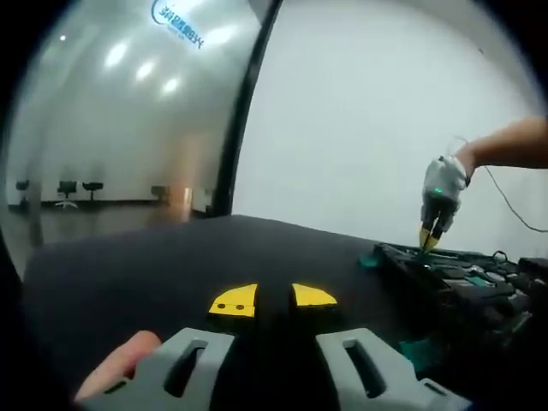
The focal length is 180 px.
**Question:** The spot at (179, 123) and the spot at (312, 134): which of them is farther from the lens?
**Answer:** The spot at (312, 134)

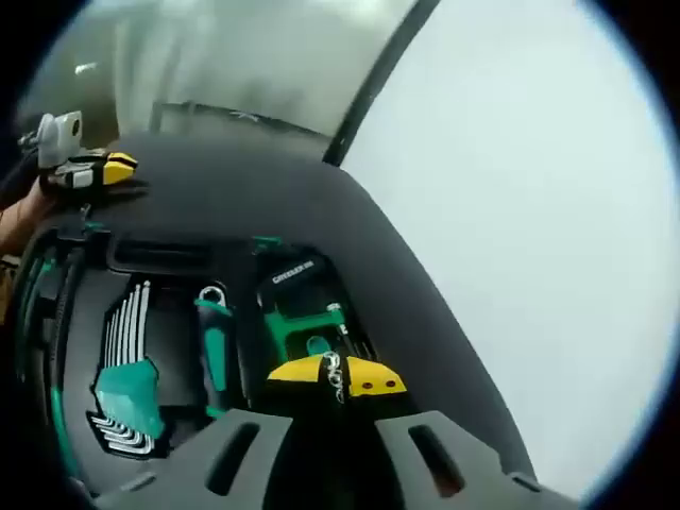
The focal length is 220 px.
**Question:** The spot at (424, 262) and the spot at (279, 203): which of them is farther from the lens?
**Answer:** The spot at (424, 262)

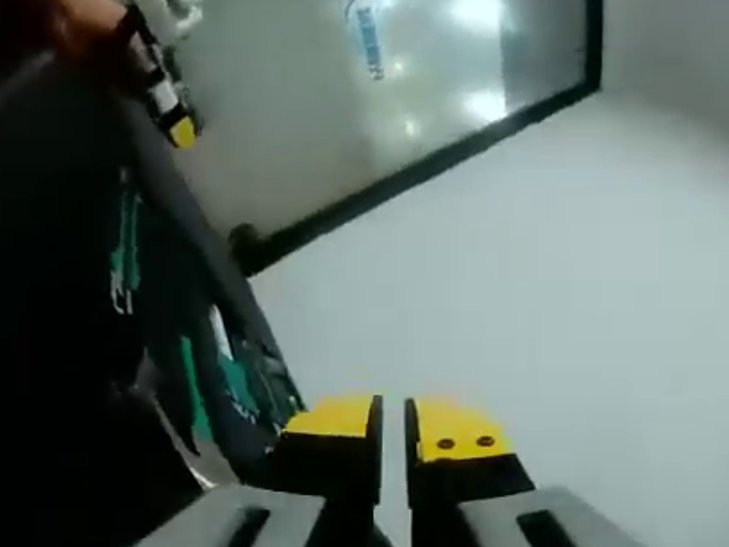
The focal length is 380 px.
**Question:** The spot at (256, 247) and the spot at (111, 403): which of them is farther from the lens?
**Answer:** The spot at (256, 247)

